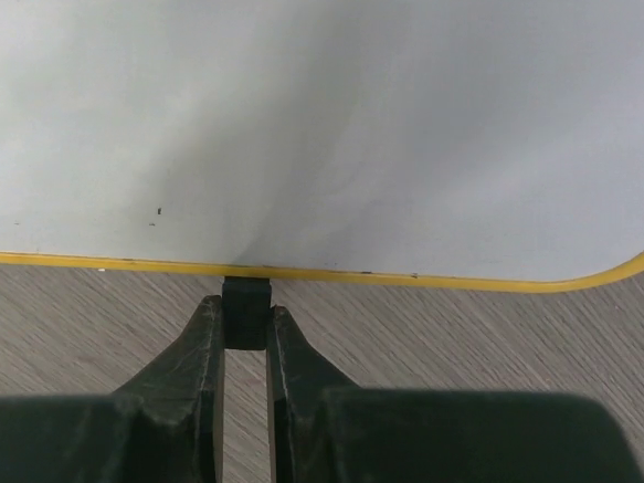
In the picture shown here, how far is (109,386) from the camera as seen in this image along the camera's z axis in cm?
19.5

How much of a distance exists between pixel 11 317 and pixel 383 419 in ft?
0.640

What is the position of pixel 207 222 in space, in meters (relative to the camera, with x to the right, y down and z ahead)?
(-0.032, -0.005, 0.129)

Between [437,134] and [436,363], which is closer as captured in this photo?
[437,134]

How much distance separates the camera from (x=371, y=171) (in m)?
0.120

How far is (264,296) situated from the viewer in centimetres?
13.7

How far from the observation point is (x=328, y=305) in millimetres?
195

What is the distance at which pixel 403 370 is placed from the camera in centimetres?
21.0

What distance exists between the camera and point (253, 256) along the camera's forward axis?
0.139 metres

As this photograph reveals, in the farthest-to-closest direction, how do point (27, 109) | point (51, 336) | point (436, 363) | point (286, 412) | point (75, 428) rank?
point (436, 363)
point (51, 336)
point (27, 109)
point (286, 412)
point (75, 428)

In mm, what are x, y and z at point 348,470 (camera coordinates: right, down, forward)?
(2, 16, 34)

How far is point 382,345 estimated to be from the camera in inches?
8.06

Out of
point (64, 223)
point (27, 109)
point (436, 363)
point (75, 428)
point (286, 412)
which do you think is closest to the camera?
point (75, 428)

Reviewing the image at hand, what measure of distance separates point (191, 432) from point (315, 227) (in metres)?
0.081

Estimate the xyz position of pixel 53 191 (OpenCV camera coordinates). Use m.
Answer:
(-0.069, -0.013, 0.115)

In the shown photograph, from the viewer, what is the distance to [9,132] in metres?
0.102

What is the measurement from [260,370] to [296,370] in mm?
118

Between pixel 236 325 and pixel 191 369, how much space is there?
0.049 meters

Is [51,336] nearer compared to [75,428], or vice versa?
[75,428]

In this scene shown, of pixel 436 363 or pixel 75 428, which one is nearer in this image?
pixel 75 428

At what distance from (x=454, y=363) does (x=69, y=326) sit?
163 mm

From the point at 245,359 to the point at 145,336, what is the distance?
0.142 feet

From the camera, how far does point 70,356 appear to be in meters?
0.188
